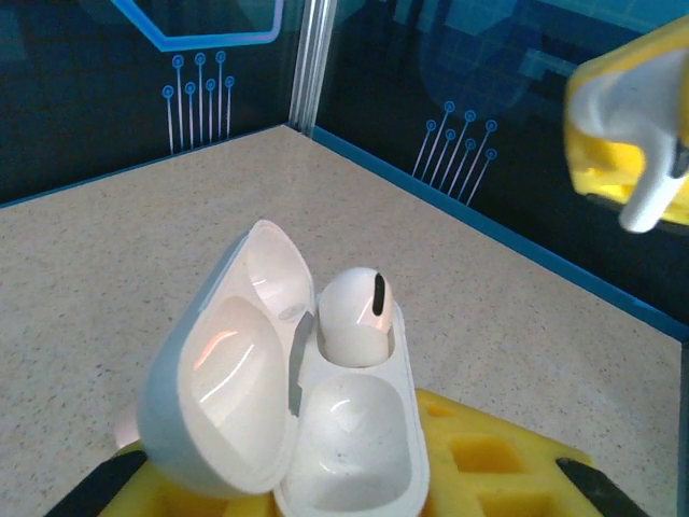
For this image, determine the depth of the surface at (573, 327). Use m.
Answer:
0.513
Need to know the nearer one: the surface at (15, 279) or the surface at (544, 65).
Answer:
surface at (15, 279)
How far does the surface at (295, 87) lie from the point of view of this shot? Use m.
Answer:
0.775
For the surface at (422, 343) and the surface at (313, 97), whose distance to the camera is larger?
Answer:
surface at (313, 97)
please estimate depth for the surface at (517, 133)
Use m.
Answer:
0.612
